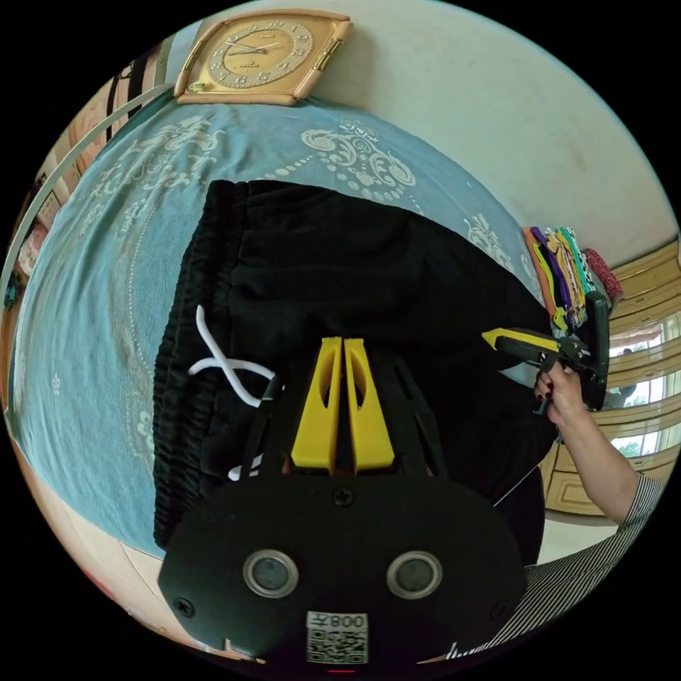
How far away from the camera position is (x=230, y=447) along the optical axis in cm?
11.6

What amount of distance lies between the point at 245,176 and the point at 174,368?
25.4 cm

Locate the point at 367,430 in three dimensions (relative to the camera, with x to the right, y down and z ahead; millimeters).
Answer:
(10, 32, 70)

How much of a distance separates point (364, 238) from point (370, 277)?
0.063 m

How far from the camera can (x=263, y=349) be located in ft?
0.471

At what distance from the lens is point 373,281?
0.198 m

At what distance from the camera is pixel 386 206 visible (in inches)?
9.45

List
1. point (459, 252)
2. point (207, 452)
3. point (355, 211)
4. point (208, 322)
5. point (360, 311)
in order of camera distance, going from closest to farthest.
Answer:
point (207, 452), point (208, 322), point (360, 311), point (355, 211), point (459, 252)

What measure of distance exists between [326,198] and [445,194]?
0.351 m

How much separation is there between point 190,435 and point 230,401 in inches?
1.76

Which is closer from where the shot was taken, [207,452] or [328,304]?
[207,452]

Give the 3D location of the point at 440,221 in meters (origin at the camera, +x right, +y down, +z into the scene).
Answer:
(0.194, -0.241, 0.319)

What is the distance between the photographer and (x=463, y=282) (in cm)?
28.2

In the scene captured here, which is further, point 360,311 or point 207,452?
point 360,311

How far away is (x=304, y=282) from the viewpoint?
0.164 metres

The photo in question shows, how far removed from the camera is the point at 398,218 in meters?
0.246

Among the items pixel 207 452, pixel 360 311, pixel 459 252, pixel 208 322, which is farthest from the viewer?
pixel 459 252

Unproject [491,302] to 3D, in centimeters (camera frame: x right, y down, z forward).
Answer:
(29.0, -8.2, 31.6)

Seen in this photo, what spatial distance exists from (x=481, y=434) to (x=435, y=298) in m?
0.224

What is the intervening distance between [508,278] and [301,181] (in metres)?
0.498

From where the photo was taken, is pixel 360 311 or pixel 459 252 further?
pixel 459 252

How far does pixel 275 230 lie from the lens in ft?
0.583

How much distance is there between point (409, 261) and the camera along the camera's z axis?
0.245m
